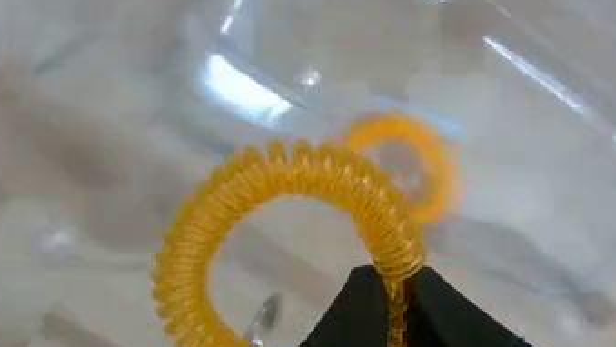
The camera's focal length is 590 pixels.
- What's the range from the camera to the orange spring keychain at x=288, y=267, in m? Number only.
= 0.293
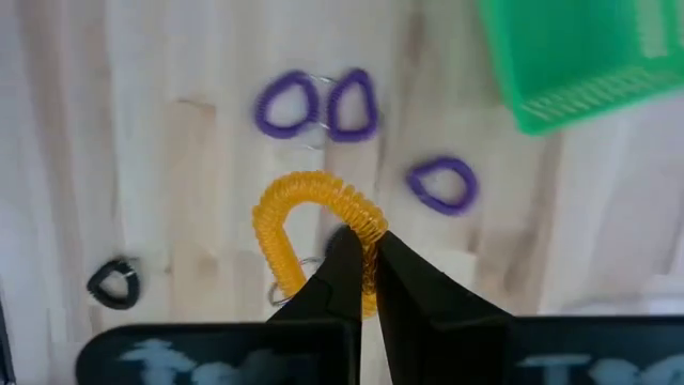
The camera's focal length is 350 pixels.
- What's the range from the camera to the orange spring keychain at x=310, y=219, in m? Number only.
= 0.291
